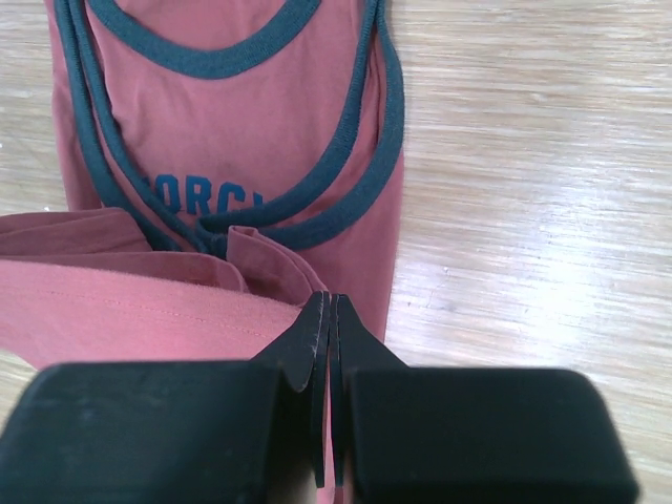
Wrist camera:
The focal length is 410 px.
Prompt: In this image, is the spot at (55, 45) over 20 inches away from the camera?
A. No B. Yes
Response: A.

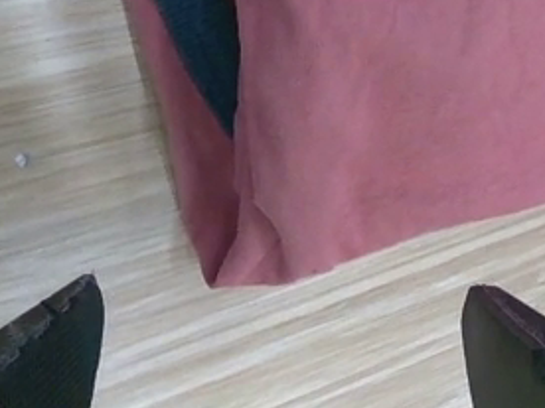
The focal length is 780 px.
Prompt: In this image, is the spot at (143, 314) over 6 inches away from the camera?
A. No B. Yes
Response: B.

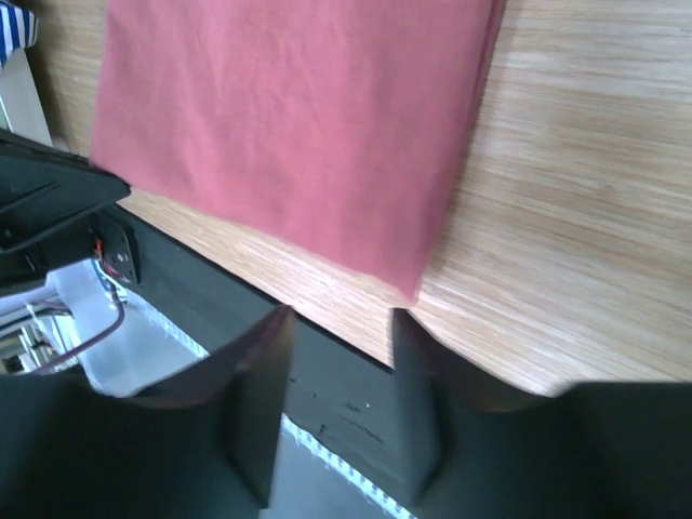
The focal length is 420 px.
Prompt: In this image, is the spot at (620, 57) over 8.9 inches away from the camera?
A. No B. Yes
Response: A.

